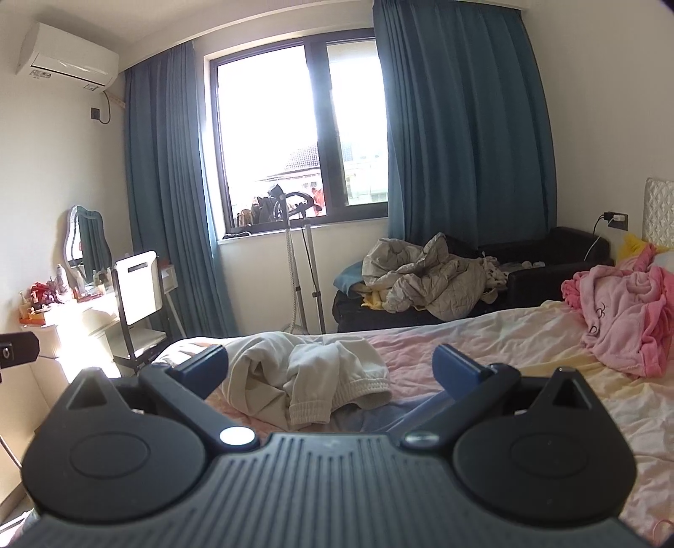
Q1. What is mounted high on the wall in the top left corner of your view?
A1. It is a white air conditioner.

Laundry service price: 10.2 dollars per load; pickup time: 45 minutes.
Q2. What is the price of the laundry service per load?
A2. The laundry service costs 10.2 dollars per load.

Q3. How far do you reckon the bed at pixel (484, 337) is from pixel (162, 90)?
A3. About 97.2in.

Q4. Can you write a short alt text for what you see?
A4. A lived-in bedroom with clothes lying on an unmade bed, seen past a dark two-jawed gripper.

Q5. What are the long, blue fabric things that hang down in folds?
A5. They are curtains.

